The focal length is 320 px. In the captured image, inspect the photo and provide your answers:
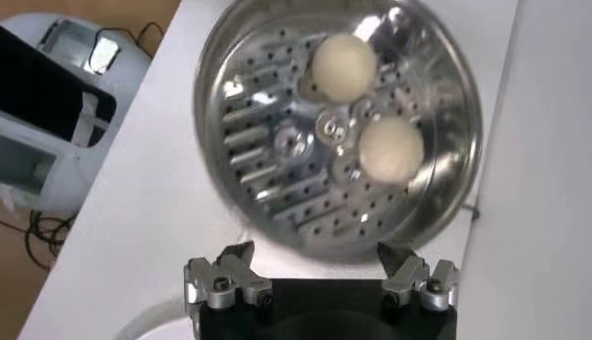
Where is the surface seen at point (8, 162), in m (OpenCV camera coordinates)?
(-0.790, -0.020, 0.891)

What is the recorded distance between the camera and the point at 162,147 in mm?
482

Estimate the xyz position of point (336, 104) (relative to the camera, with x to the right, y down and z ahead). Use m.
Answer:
(0.049, -0.078, 0.384)

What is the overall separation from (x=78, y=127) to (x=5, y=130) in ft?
0.571

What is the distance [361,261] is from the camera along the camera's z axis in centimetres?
30.9

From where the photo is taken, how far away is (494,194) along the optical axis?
1.786ft

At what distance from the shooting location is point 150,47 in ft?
4.032

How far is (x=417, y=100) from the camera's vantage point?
404 mm

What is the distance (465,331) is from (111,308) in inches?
20.50

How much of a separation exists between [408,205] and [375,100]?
0.134 meters

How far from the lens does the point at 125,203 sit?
46.0 cm

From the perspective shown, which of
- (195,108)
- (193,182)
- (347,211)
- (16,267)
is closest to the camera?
(195,108)

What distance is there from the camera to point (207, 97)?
1.075 feet

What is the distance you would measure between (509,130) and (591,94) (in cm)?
13.2

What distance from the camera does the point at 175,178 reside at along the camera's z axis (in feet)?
1.570

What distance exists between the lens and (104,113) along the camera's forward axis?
0.932 metres

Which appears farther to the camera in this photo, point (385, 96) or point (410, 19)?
point (385, 96)

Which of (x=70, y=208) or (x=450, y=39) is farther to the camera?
(x=70, y=208)

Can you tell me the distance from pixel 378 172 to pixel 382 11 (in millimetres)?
186

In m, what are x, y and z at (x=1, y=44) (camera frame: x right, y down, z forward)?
(-0.604, -0.257, 0.670)

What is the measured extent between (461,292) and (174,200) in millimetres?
485

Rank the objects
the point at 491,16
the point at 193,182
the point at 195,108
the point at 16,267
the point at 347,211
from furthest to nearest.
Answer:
the point at 16,267, the point at 491,16, the point at 193,182, the point at 347,211, the point at 195,108

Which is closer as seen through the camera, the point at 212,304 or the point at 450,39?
the point at 212,304
